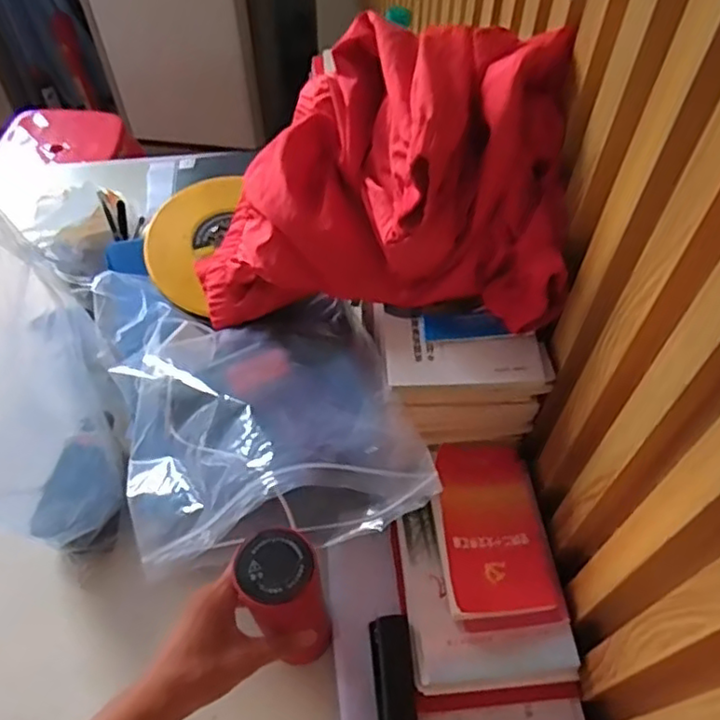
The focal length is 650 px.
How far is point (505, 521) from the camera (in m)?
0.63
